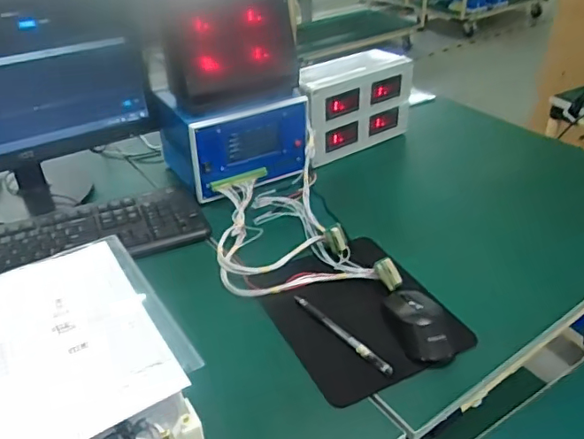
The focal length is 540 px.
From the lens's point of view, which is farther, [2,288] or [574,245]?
[574,245]

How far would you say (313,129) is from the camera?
34.90 inches

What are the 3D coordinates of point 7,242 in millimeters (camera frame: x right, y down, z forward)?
(-400, 32, 752)

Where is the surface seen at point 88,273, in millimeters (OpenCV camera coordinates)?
(-182, 48, 479)

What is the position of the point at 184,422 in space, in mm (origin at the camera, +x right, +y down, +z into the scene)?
(-72, 136, 358)

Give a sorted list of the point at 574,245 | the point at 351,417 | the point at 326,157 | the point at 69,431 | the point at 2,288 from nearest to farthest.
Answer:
the point at 69,431 → the point at 2,288 → the point at 351,417 → the point at 574,245 → the point at 326,157

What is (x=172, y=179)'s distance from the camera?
0.949m

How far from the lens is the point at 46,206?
2.853 feet

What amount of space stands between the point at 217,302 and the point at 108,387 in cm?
30.6

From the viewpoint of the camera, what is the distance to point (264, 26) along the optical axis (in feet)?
2.633

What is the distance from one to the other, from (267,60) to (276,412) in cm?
51.5

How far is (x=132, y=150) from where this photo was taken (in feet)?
3.336

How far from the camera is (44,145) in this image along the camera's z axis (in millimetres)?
836

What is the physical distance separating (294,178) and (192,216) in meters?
0.197

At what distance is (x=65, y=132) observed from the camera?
84.4cm

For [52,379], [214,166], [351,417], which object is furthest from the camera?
[214,166]

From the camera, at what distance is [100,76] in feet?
2.749

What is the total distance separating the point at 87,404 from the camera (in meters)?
0.367

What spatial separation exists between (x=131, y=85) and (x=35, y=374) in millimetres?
582

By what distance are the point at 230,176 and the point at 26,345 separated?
48.4 cm

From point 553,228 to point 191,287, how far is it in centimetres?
51.1

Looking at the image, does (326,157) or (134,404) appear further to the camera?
(326,157)

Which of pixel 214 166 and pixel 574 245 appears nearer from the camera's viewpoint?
pixel 574 245
